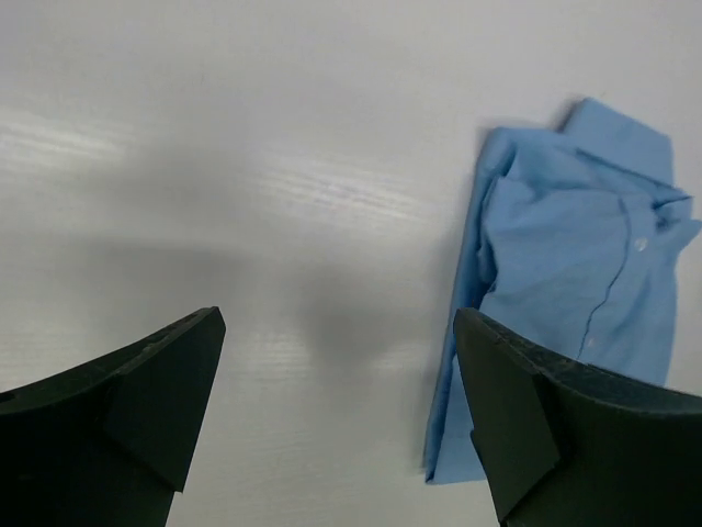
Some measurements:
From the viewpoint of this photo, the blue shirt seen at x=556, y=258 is 31.3 cm away.
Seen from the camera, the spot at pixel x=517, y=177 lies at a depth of 31.8 cm.
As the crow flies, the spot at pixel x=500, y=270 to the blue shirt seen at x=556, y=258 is 5.0 cm.
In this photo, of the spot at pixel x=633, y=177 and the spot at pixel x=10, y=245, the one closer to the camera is the spot at pixel x=10, y=245.
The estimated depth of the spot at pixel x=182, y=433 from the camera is 11.7 cm.
